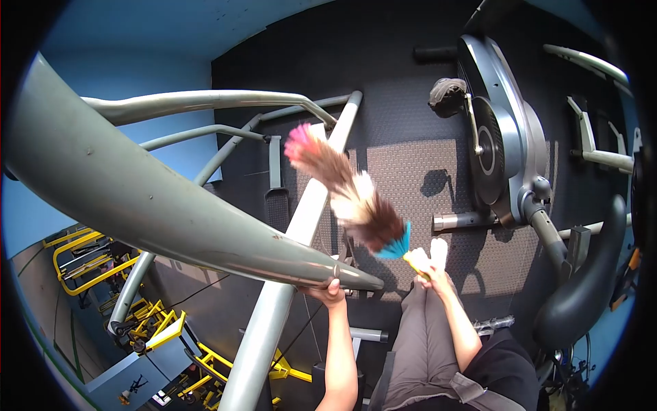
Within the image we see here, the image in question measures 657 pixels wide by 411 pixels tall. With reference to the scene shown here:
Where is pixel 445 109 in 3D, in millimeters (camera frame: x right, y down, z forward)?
(348, -264, 506)

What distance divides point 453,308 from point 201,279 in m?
2.115

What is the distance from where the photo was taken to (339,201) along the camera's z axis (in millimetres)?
415

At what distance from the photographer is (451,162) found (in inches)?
31.77

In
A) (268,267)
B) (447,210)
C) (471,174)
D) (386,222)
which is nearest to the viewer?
(268,267)

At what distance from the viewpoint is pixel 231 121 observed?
4.245ft

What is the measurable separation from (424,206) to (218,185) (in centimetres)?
130.2

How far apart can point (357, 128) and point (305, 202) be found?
654 millimetres

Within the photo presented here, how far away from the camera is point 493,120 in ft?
1.310

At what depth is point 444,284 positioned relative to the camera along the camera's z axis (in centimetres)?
39.5

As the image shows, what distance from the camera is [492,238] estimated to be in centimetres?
79.9

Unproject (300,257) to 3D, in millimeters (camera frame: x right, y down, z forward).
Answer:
(-26, 56, 197)

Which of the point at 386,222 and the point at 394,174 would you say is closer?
the point at 386,222

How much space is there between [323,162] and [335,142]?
17.7cm

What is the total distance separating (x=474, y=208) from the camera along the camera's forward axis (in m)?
0.761

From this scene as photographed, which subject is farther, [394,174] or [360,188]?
[394,174]

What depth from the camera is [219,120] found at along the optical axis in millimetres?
1303

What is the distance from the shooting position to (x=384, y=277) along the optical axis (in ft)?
3.448

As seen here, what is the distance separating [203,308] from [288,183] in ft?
7.077

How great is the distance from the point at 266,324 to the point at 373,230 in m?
0.261

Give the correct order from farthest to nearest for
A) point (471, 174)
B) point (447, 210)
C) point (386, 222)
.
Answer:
point (447, 210) > point (471, 174) > point (386, 222)

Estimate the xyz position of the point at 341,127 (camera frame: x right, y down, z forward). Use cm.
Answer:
(4.3, -21.8, 61.5)
